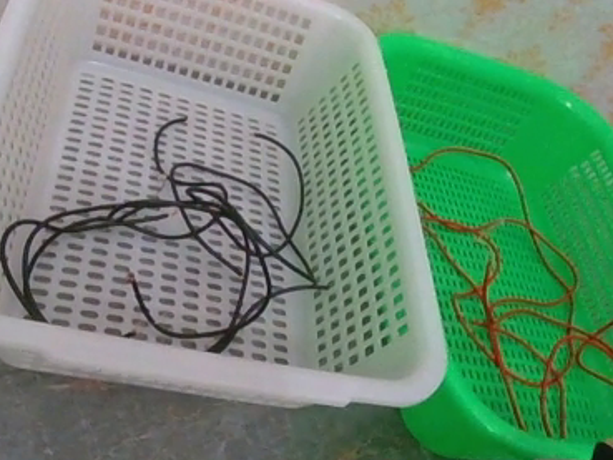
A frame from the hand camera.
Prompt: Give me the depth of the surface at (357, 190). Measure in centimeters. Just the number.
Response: 45.8

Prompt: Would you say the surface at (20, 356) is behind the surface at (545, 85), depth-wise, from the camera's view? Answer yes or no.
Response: No

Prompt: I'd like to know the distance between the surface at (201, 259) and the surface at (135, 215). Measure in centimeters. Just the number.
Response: 5.6

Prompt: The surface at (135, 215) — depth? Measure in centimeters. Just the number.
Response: 44.8

